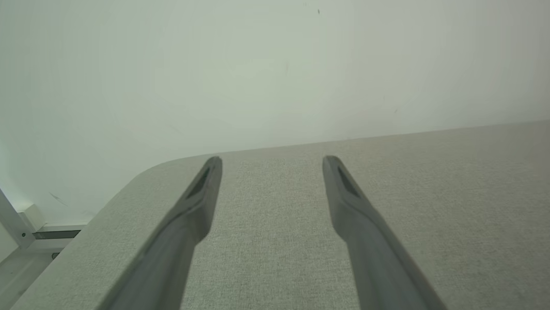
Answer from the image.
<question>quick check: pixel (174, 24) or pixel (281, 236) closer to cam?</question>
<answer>pixel (281, 236)</answer>
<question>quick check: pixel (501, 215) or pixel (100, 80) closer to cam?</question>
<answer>pixel (501, 215)</answer>
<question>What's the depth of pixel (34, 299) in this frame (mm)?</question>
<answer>266mm</answer>
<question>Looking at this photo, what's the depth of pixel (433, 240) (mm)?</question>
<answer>253mm</answer>
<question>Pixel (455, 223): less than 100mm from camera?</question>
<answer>no</answer>
